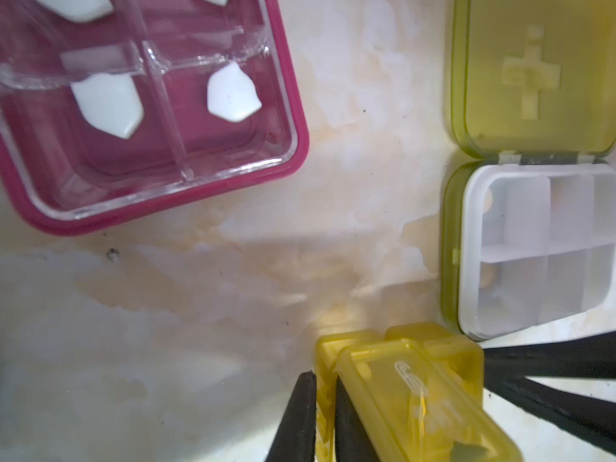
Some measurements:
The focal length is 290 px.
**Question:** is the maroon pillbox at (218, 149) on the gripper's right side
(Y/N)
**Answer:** N

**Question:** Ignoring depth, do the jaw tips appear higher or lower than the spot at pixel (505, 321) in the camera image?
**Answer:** The jaw tips are lower in the camera image.

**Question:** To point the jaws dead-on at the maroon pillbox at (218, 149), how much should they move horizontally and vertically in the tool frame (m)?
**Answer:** You'd move 0.028 m left and 0.071 m up.

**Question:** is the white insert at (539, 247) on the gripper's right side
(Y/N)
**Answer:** Y

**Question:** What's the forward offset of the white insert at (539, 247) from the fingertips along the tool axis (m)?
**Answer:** 0.041 m.

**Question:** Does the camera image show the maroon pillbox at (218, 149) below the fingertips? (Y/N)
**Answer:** N.

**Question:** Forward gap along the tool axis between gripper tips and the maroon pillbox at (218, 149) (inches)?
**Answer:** Still 0.7 in.

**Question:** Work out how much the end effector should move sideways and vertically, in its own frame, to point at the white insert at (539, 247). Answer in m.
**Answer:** You'd move 0.091 m right and 0.028 m up.

